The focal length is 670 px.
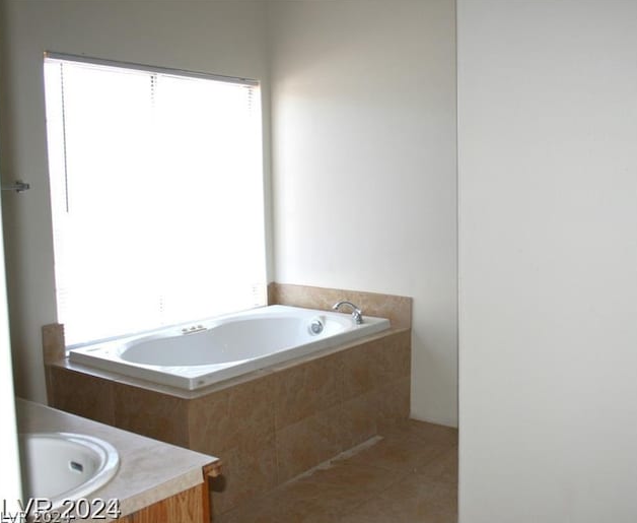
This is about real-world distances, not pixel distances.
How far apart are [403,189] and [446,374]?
108cm

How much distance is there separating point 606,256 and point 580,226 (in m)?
0.08

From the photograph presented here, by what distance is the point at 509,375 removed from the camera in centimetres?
161

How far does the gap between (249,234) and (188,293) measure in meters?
0.64

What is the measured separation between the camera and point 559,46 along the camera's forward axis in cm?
147

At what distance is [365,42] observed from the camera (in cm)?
394

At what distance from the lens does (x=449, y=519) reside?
108 inches

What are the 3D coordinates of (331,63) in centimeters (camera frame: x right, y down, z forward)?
(8, -120, 411)

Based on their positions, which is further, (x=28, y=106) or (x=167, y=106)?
(x=167, y=106)

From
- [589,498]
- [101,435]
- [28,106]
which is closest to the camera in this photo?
[589,498]

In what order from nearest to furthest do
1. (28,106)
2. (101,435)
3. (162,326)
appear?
(101,435) → (28,106) → (162,326)

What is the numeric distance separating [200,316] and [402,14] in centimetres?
210

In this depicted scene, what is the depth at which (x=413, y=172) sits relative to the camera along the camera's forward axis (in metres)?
3.81

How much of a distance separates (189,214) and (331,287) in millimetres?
990

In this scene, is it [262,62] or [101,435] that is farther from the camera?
[262,62]

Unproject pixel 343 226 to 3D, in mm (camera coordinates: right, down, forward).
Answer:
(153, -213, 4164)

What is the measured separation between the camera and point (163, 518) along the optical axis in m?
1.49

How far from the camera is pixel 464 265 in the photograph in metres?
1.65

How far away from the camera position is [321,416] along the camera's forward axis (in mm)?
3285

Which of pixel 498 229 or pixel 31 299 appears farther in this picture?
pixel 31 299

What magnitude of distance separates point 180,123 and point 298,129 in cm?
77

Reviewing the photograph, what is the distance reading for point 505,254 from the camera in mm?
1593

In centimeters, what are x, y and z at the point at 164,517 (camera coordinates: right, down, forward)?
(-34, 56, 149)
